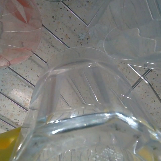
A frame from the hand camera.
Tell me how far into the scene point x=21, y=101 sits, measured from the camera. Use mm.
185
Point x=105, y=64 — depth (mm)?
172
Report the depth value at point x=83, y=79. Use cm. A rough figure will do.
16
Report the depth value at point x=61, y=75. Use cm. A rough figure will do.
16
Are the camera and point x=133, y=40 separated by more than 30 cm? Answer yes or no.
No.
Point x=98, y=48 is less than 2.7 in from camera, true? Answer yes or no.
No.
